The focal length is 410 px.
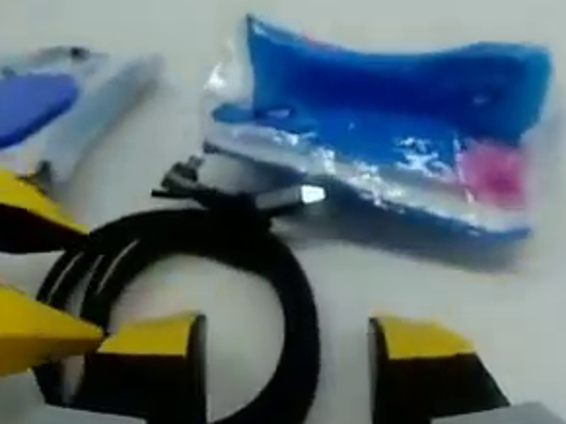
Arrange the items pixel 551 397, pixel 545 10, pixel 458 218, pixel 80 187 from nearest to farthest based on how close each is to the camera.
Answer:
1. pixel 551 397
2. pixel 458 218
3. pixel 80 187
4. pixel 545 10

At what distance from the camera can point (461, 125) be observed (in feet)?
0.49

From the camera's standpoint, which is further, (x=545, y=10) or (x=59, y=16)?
(x=59, y=16)

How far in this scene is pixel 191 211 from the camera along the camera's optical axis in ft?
0.53

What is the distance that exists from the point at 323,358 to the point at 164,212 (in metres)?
0.08

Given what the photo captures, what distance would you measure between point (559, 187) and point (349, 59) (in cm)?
10.6

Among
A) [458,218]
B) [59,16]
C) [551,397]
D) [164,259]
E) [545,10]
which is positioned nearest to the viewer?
[551,397]

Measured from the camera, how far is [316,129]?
15.5cm

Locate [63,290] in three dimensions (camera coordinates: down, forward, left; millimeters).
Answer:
(35, 149, 88)

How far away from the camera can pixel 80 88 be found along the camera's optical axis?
230 millimetres

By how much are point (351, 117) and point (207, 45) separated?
137 mm

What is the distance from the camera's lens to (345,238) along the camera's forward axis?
0.502 feet

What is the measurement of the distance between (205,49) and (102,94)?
7.3 cm

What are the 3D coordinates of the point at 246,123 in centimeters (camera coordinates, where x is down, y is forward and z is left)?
(-3.4, 15.7, 1.4)

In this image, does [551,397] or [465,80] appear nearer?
[551,397]

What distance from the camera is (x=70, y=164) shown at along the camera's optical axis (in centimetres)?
18.6

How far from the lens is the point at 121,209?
0.18 m

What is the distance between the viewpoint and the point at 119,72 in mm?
229

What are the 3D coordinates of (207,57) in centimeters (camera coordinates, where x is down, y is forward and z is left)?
(-9.5, 24.0, 4.8)

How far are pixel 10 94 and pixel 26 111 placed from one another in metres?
0.04

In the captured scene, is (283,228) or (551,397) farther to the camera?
(283,228)

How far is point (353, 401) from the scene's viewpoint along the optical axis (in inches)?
4.64

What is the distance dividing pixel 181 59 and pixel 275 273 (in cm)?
16.5
